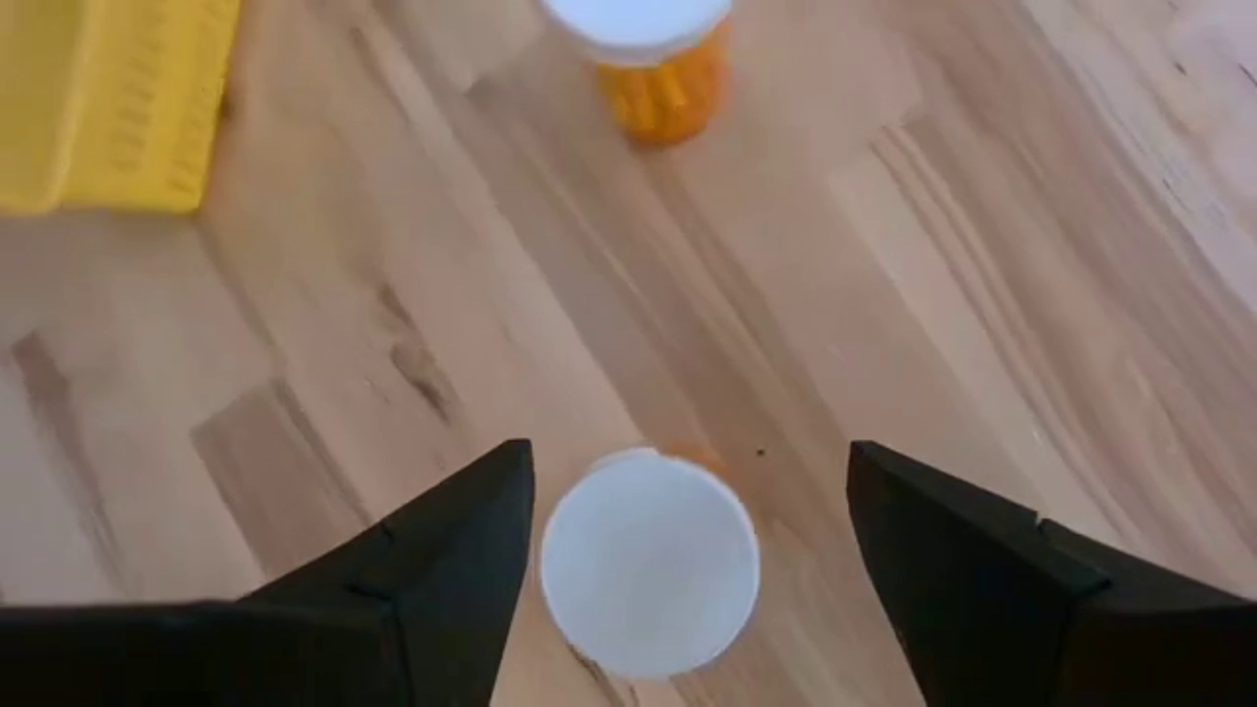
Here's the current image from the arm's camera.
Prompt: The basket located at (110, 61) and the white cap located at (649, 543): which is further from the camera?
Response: the basket

